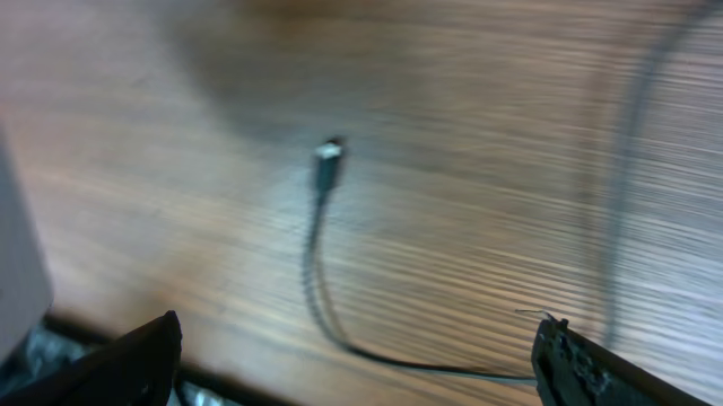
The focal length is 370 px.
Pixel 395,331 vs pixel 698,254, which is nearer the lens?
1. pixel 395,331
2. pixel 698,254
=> 2. pixel 698,254
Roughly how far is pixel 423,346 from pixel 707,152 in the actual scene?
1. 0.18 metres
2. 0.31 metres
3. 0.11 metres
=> 1. 0.18 metres
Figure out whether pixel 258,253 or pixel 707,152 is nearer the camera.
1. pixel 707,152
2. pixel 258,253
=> 1. pixel 707,152
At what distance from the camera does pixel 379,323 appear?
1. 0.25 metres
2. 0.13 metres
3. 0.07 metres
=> 1. 0.25 metres
